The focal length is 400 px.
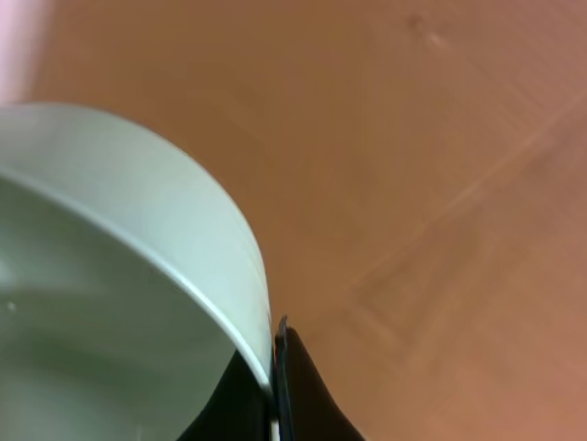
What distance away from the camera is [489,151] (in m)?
0.308

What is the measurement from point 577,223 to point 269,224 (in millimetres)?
247

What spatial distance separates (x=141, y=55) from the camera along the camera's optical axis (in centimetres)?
33.8

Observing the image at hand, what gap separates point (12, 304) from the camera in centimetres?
13.1

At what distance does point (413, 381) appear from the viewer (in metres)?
0.414

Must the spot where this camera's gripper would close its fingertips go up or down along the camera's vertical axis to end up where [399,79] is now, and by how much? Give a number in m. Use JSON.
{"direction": "up", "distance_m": 0.139}

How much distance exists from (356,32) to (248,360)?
0.275 meters

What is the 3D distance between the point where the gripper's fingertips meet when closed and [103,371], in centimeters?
8.2

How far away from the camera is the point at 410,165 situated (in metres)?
0.326

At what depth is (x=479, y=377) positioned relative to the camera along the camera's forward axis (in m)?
0.393

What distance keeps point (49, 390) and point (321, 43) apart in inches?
10.91

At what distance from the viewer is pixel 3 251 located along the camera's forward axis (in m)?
0.121

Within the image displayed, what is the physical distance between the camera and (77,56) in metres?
0.354

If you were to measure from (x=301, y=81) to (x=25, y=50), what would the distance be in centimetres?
27.3

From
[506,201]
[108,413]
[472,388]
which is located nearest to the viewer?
[108,413]

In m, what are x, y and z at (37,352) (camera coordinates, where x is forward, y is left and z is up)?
(0.136, 0.093, -0.048)

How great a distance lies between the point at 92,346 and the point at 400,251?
0.910 ft

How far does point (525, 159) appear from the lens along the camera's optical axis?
0.305 m

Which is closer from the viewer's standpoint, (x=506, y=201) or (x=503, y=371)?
(x=506, y=201)

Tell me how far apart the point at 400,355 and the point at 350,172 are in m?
0.196

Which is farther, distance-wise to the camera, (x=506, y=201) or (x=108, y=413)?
(x=506, y=201)

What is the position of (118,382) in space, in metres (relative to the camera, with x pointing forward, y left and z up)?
(0.142, 0.065, -0.060)

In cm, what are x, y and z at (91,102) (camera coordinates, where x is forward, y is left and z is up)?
(37.1, 19.8, 11.6)

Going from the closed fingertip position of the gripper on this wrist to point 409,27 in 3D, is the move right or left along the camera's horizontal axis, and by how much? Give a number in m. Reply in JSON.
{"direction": "right", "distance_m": 0.088}

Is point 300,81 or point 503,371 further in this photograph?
point 503,371

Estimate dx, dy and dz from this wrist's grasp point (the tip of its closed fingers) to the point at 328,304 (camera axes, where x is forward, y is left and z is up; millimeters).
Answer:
(307, -42, -49)

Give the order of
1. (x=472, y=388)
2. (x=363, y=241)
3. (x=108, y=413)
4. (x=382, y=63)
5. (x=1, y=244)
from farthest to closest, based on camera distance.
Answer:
(x=472, y=388)
(x=363, y=241)
(x=382, y=63)
(x=108, y=413)
(x=1, y=244)
